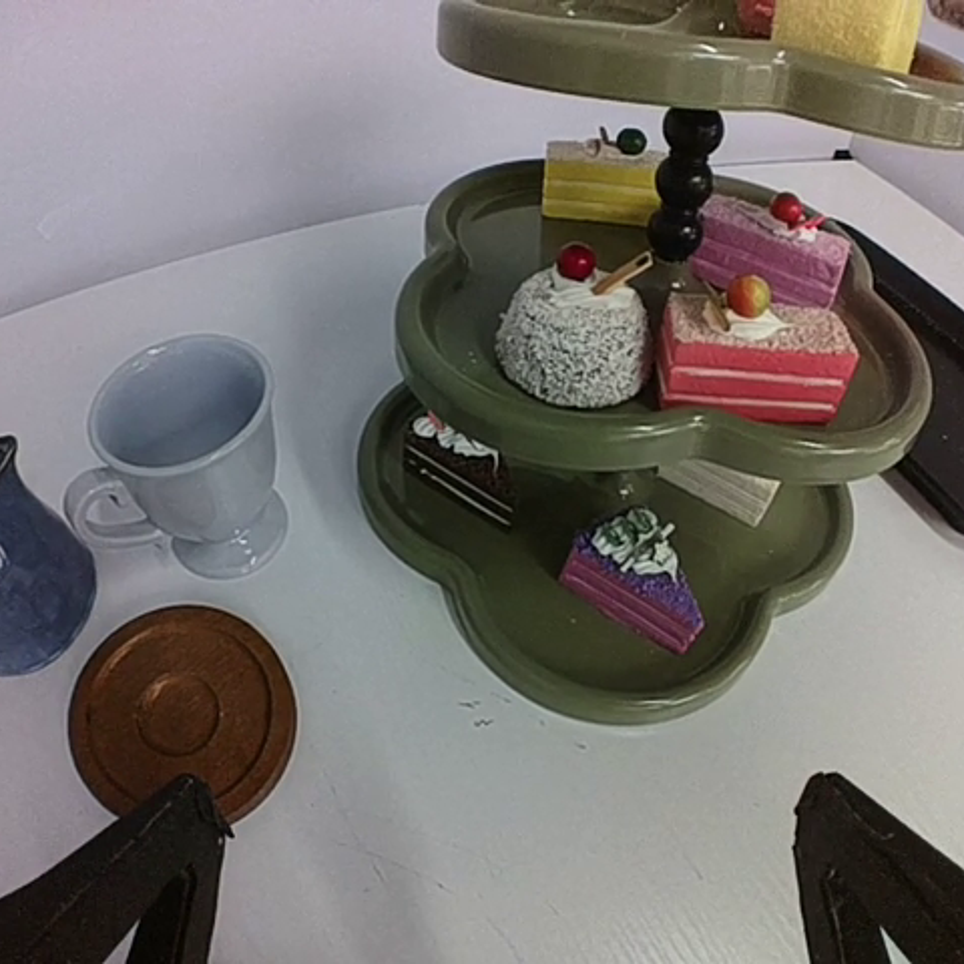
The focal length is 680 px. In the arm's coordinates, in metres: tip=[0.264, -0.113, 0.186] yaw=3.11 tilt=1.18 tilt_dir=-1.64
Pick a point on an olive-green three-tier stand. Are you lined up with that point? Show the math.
Olive-green three-tier stand: pixel (649, 51)
Going straight down, the gripper lands at: (468, 916)
Offset right in the image ≈ 0.025 m
Offset up in the image ≈ 0.142 m
Image right, in the arm's axes = (cos(yaw), sin(yaw)) = (cos(3.11), sin(3.11)) = (-1.000, 0.032)
Image up, in the arm's axes = (-sin(yaw), cos(yaw)) = (-0.032, -1.000)
Move = offset right × image right + offset up × image up = 0.025 × (-1.000, 0.032) + 0.142 × (-0.032, -1.000) = (-0.030, -0.141) m
New position = tip + move = (0.264, -0.113) + (-0.030, -0.141) = (0.234, -0.254) m
Length of the move = √((-0.030)² + (-0.141)²) = 0.144 m
Lined up (within 0.02 m)? 0.144 ≥ 0.02, so no
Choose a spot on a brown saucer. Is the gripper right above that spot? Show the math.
Brown saucer: pixel (185, 691)
Going straight down, the gripper lands at: (468, 916)
Offset right in the image ≈ -0.134 m
Offset up in the image ≈ 0.086 m
Image right, in the arm's axes = (cos(yaw), sin(yaw)) = (cos(3.11), sin(3.11)) = (-1.000, 0.032)
Image up, in the arm's axes = (-sin(yaw), cos(yaw)) = (-0.032, -1.000)
Move = offset right × image right + offset up × image up = -0.134 × (-1.000, 0.032) + 0.086 × (-0.032, -1.000) = (0.131, -0.090) m
New position = tip + move = (0.264, -0.113) + (0.131, -0.090) = (0.395, -0.203) m
Length of the move = √(0.131² + (-0.090)²) = 0.159 m
Lined up (within 0.02 m)? 0.159 ≥ 0.02, so no
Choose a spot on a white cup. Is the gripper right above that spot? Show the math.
White cup: pixel (181, 416)
Going straight down, the gripper lands at: (468, 916)
Offset right in the image ≈ -0.156 m
Offset up in the image ≈ 0.204 m
Image right, in the arm's axes = (cos(yaw), sin(yaw)) = (cos(3.11), sin(3.11)) = (-1.000, 0.032)
Image up, in the arm's axes = (-sin(yaw), cos(yaw)) = (-0.032, -1.000)
Move = offset right × image right + offset up × image up = -0.156 × (-1.000, 0.032) + 0.204 × (-0.032, -1.000) = (0.149, -0.209) m
New position = tip + move = (0.264, -0.113) + (0.149, -0.209) = (0.413, -0.322) m
Length of the move = √(0.149² + (-0.209)²) = 0.257 m
Lined up (within 0.02 m)? 0.257 ≥ 0.02, so no
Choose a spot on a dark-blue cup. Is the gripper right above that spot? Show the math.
Dark-blue cup: pixel (3, 573)
Going straight down, the gripper lands at: (468, 916)
Offset right in the image ≈ -0.221 m
Offset up in the image ≈ 0.107 m
Image right, in the arm's axes = (cos(yaw), sin(yaw)) = (cos(3.11), sin(3.11)) = (-1.000, 0.032)
Image up, in the arm's axes = (-sin(yaw), cos(yaw)) = (-0.032, -1.000)
Move = offset right × image right + offset up × image up = -0.221 × (-1.000, 0.032) + 0.107 × (-0.032, -1.000) = (0.218, -0.114) m
New position = tip + move = (0.264, -0.113) + (0.218, -0.114) = (0.482, -0.227) m
Length of the move = √(0.218² + (-0.114)²) = 0.246 m
Lined up (within 0.02 m)? 0.246 ≥ 0.02, so no
